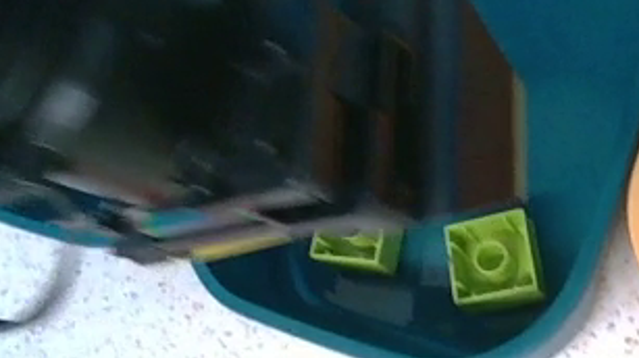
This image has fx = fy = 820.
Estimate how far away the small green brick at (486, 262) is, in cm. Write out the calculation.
Physical size: about 3.3 cm
Edges: (450, 268), (537, 254)
Size in the image = sqrt((537 - 450)^2 + (268 - 254)^2) = 88 px
Depth = focal length * physical size / size in the image = 820 * 3.3 / 88 = 30.8 cm
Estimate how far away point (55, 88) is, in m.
0.15
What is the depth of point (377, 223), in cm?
17.3
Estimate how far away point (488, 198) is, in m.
0.19
